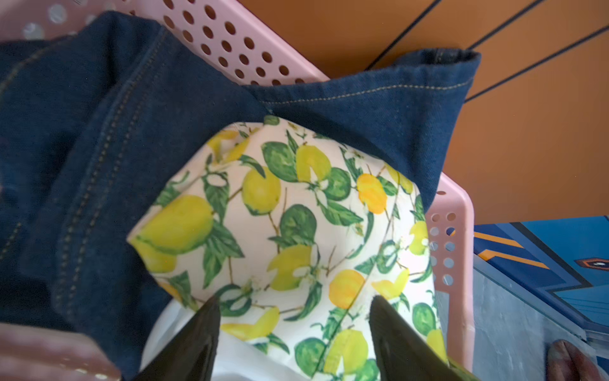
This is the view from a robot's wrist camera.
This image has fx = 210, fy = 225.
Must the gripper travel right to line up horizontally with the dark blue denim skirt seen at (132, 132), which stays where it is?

no

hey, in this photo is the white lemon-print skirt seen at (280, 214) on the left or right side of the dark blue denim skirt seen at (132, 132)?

right

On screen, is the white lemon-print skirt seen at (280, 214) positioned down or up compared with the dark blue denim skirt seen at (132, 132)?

down

